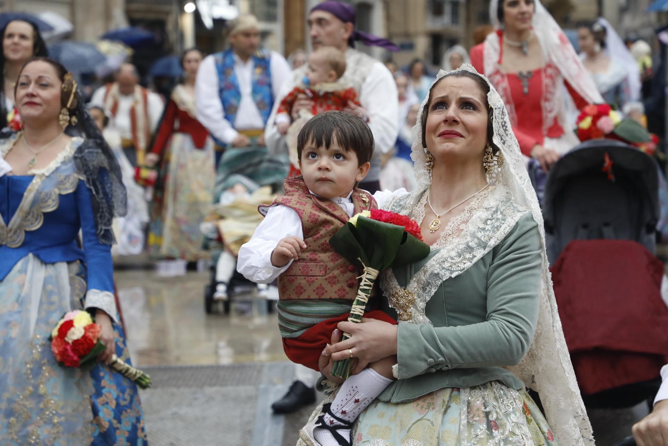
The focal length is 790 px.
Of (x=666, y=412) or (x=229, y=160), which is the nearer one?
(x=666, y=412)

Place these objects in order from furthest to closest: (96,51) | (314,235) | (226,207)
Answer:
(96,51)
(226,207)
(314,235)

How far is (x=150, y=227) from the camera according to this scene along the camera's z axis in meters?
9.41

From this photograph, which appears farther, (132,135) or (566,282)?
(132,135)

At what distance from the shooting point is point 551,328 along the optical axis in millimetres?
2361

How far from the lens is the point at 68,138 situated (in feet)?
11.4

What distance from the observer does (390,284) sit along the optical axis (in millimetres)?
2377

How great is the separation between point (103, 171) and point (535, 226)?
6.49 feet

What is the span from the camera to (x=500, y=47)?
4.53m

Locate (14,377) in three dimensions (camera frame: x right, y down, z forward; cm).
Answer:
(-126, 61, 310)

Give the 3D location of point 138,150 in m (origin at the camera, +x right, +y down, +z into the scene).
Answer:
(-2.34, -0.87, 9.42)

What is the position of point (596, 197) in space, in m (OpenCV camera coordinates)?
(1.28, -0.13, 3.85)

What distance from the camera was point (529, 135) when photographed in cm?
444

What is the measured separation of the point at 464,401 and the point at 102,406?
1628mm

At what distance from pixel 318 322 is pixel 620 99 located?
745 cm

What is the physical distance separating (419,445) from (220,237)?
4.47m

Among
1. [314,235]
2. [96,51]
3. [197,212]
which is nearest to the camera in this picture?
[314,235]

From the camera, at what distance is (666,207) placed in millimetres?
7230

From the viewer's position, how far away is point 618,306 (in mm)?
3320

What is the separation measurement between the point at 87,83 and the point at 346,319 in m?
13.1

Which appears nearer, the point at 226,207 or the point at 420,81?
the point at 226,207

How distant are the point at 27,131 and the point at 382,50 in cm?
2949

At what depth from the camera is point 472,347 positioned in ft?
7.05
